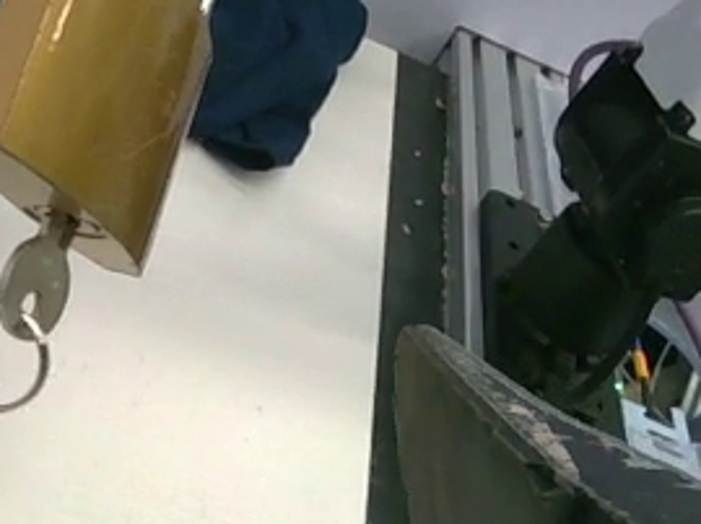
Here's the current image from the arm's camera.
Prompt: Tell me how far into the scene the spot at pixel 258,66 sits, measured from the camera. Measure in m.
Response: About 0.554 m.

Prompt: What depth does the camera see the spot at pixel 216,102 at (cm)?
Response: Approximately 53.3 cm.

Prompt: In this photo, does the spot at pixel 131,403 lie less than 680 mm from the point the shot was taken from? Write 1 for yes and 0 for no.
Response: 1

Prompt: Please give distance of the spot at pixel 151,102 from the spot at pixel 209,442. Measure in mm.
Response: The distance is about 255 mm.

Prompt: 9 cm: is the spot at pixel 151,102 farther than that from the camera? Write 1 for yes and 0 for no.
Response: 1

